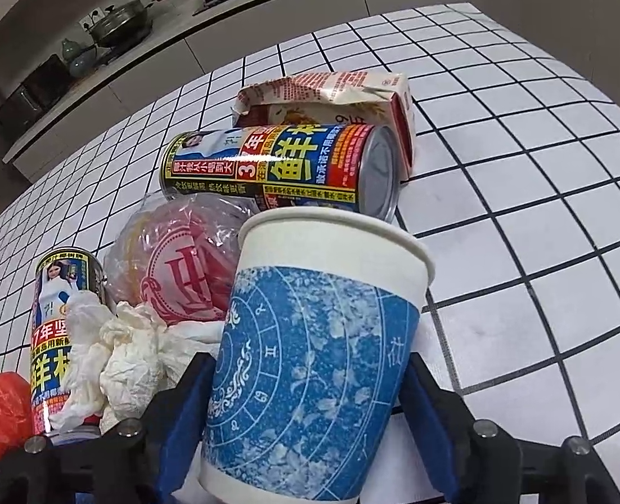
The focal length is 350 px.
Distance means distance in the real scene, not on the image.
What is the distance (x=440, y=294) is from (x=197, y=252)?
102mm

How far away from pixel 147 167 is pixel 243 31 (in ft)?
4.160

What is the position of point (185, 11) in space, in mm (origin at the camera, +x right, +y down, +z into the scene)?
(-643, -1276, 1410)

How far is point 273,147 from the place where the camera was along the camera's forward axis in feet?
0.499

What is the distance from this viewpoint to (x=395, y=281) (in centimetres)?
9.5

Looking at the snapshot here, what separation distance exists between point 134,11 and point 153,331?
1.896m

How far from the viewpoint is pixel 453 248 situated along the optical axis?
0.492ft

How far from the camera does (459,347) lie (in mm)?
124

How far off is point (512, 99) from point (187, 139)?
0.726ft

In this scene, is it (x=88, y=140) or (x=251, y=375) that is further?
(x=88, y=140)

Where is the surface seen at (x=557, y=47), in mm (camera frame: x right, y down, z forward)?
(1157, -973, 1090)

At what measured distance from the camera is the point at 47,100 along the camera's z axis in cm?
139.2

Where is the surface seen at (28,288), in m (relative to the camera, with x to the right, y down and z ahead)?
(-0.289, 0.034, 0.266)

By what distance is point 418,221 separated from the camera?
16.5 centimetres

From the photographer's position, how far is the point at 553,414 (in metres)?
0.095

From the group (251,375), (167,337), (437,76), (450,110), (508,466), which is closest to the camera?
(508,466)

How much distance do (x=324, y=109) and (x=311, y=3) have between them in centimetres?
137.9

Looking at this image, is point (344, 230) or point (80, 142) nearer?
point (344, 230)

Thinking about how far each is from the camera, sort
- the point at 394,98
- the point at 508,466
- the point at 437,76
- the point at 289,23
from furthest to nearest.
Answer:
the point at 289,23
the point at 437,76
the point at 394,98
the point at 508,466

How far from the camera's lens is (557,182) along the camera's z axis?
5.92 inches

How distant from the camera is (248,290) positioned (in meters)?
0.097

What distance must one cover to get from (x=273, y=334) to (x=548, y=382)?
106mm

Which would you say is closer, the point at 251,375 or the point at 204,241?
the point at 251,375
